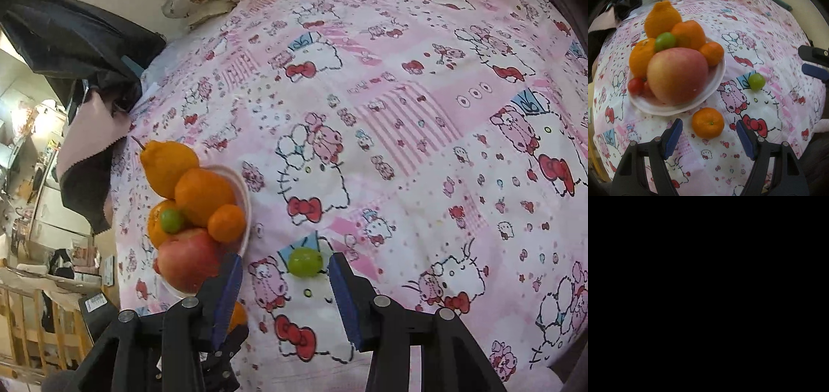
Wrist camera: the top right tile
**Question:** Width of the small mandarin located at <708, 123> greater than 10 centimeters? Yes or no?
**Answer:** no

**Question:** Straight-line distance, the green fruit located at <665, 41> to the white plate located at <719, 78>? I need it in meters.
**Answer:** about 0.098 meters

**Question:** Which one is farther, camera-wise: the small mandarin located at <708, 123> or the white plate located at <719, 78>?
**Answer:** the white plate

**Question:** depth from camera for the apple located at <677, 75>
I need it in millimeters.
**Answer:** about 84 millimeters

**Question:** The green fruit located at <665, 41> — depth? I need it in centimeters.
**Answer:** about 10.1 centimeters

